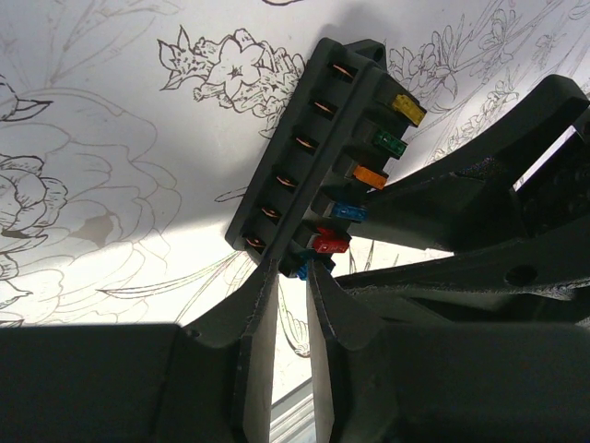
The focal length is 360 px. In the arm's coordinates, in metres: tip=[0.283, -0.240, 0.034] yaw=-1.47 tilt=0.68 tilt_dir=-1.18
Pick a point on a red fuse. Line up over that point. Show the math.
Red fuse: at (328, 244)
Where the gripper would land: (260, 246)
Gap right in the image ≈ 0.019 m
Gap up in the image ≈ 0.008 m
Image right, in the arm's axes = (cos(yaw), sin(yaw)) = (cos(-1.47), sin(-1.47)) = (0.101, -0.995)
Image up, in the arm's axes = (-sin(yaw), cos(yaw)) = (0.995, 0.101)
Move = gap right × image right + gap up × image up = 0.019 × (0.101, -0.995) + 0.008 × (0.995, 0.101) = (0.010, -0.018) m
Goal = tip + move = (0.283, -0.240) + (0.010, -0.018) = (0.293, -0.258) m
Distance to move = √(0.010² + (-0.018)²) = 0.021 m
Lined up before the move (within 0.02 m)? 0.021 ≥ 0.02, so no
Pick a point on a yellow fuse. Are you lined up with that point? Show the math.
Yellow fuse: at (402, 103)
Where the gripper would land: (260, 246)
Gap right in the image ≈ 0.053 m
Gap up in the image ≈ 0.058 m
Image right, in the arm's axes = (cos(yaw), sin(yaw)) = (cos(-1.47), sin(-1.47)) = (0.101, -0.995)
Image up, in the arm's axes = (-sin(yaw), cos(yaw)) = (0.995, 0.101)
Move = gap right × image right + gap up × image up = 0.053 × (0.101, -0.995) + 0.058 × (0.995, 0.101) = (0.063, -0.047) m
Goal = tip + move = (0.283, -0.240) + (0.063, -0.047) = (0.346, -0.287) m
Distance to move = √(0.063² + (-0.047)²) = 0.079 m
Lined up (within 0.02 m)? 0.079 ≥ 0.02, so no
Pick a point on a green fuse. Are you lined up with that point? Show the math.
Green fuse: at (383, 138)
Where the gripper would land: (260, 246)
Gap right in the image ≈ 0.046 m
Gap up in the image ≈ 0.047 m
Image right, in the arm's axes = (cos(yaw), sin(yaw)) = (cos(-1.47), sin(-1.47)) = (0.101, -0.995)
Image up, in the arm's axes = (-sin(yaw), cos(yaw)) = (0.995, 0.101)
Move = gap right × image right + gap up × image up = 0.046 × (0.101, -0.995) + 0.047 × (0.995, 0.101) = (0.051, -0.041) m
Goal = tip + move = (0.283, -0.240) + (0.051, -0.041) = (0.334, -0.281) m
Distance to move = √(0.051² + (-0.041)²) = 0.065 m
Lined up (within 0.02 m)? 0.065 ≥ 0.02, so no
